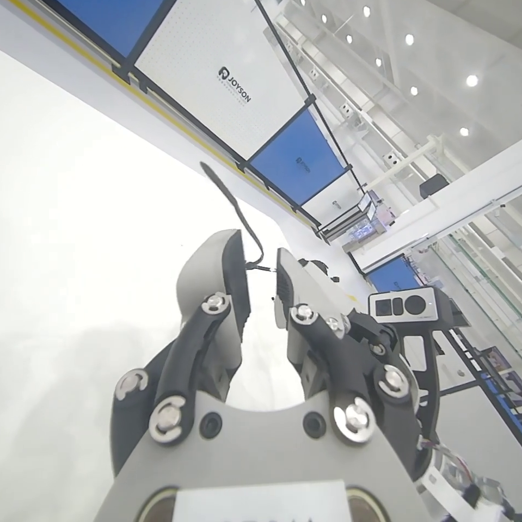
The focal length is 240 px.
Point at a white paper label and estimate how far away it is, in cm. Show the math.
Position in the image: (304, 501)
Opposite edges: (176, 501), (347, 501)
Apparent span = 347 − 176 = 171 px
Actual span ≈ 3.3 cm
Distance from the camera = focal length × actual span / apparent span = 240 × 3.3 / 171 = 4.6 cm
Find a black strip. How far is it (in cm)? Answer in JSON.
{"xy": [311, 99], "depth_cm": 236.9}
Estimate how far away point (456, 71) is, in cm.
327.9
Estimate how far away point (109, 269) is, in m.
0.24
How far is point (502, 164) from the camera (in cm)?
267.4
